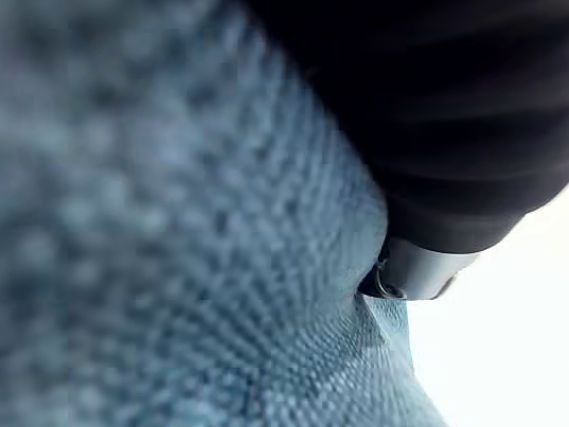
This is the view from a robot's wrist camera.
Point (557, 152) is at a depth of 2.3 inches.
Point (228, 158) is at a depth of 1.4 inches.
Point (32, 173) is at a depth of 1.2 inches.
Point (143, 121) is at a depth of 1.4 inches.
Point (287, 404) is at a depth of 1.7 inches.
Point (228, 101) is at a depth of 1.4 inches.
